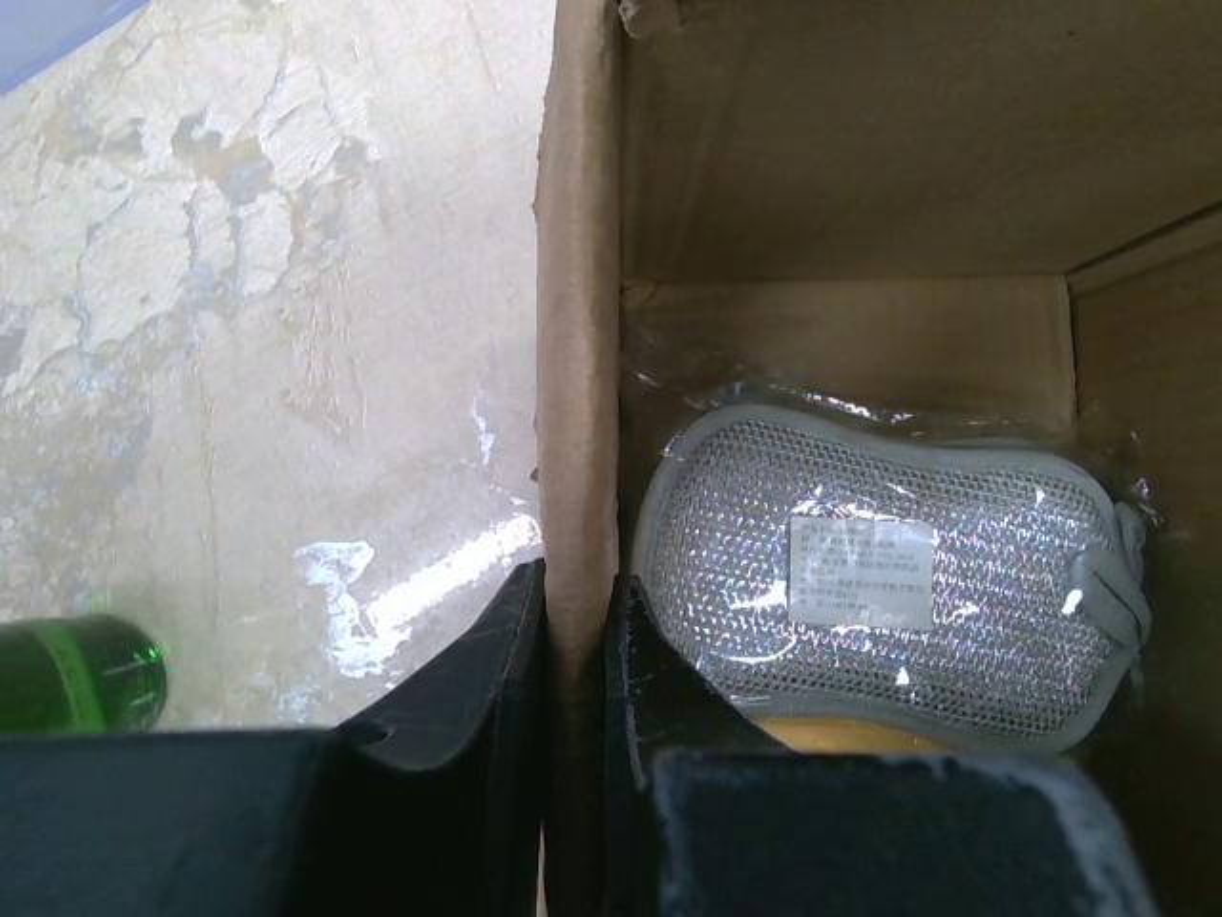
I'd like to know the width of the white shipping label at (860, 572).
Answer:
about 40 mm
How far is it from the white shipping label at (860, 572) over to the box at (936, 205)?
Answer:
about 105 mm
How far from the camera would you say the white shipping label at (860, 572) is?
Answer:
about 212 mm
The box at (936, 205) — depth?
Answer:
about 206 mm
